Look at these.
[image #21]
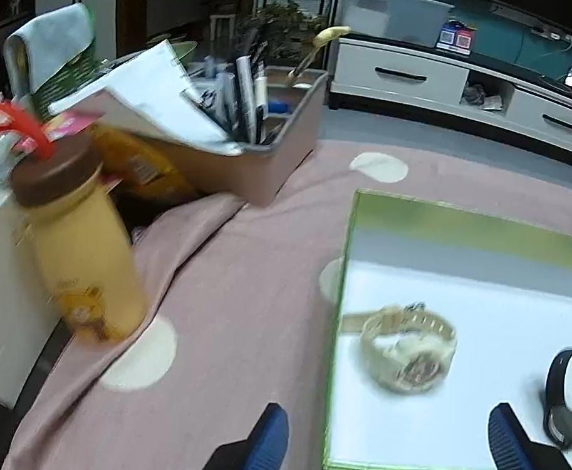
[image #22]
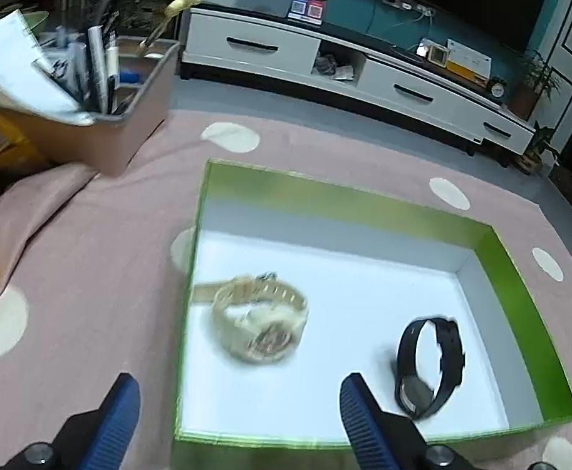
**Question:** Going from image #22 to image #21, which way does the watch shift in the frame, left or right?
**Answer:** right

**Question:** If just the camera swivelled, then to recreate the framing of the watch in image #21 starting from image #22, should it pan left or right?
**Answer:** left

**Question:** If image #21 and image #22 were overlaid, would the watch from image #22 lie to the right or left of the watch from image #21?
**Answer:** left

